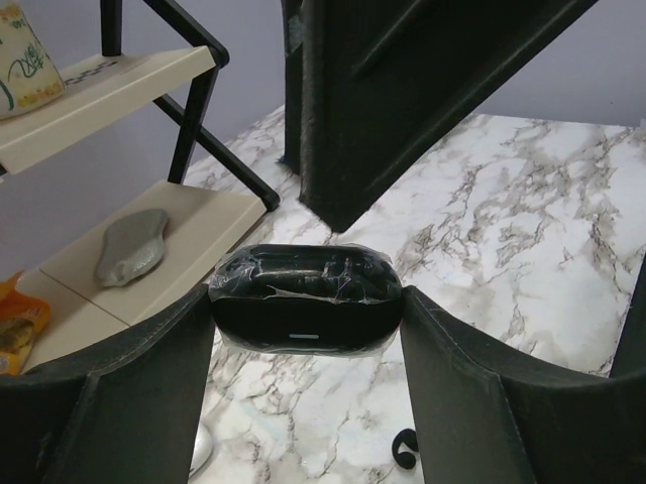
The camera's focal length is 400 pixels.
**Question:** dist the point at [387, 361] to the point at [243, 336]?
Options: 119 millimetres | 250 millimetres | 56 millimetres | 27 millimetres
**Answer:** 250 millimetres

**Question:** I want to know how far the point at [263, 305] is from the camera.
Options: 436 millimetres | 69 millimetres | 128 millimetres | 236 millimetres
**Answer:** 128 millimetres

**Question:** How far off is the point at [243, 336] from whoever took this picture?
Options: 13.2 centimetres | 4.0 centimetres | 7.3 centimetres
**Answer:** 13.2 centimetres

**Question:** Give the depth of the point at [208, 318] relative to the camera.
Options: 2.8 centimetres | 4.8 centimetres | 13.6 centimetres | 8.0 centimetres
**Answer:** 13.6 centimetres

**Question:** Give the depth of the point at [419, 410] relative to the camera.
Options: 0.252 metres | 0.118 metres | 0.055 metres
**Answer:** 0.118 metres

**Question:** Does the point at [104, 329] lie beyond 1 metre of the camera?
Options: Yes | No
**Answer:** No

